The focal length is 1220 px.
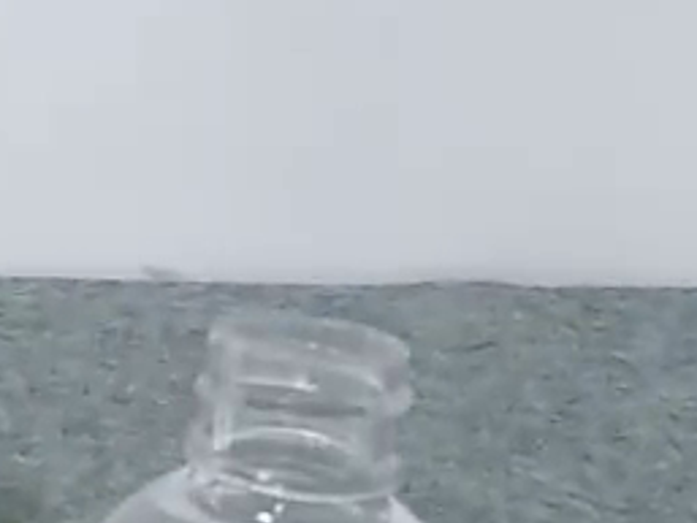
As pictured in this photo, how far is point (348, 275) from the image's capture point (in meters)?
0.49

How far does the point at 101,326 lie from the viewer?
1.490 ft

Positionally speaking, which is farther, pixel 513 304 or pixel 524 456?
pixel 513 304

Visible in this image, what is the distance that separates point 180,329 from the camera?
45.5 centimetres

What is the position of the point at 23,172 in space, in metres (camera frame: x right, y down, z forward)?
(-0.123, -0.034, 0.458)

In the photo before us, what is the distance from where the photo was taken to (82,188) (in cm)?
46.3

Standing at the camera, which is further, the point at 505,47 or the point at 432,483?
the point at 505,47

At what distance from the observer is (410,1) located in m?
0.43

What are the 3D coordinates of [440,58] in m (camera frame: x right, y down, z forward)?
(0.032, -0.071, 0.444)

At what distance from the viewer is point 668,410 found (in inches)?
17.00

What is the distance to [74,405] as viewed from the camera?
1.357 ft

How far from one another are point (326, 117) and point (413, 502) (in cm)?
14.9

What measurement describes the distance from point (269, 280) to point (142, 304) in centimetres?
5.3

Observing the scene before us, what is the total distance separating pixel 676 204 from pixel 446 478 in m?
0.16

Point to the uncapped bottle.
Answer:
(294, 499)

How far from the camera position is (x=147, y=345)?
1.462ft

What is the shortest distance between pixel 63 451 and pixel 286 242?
0.430ft
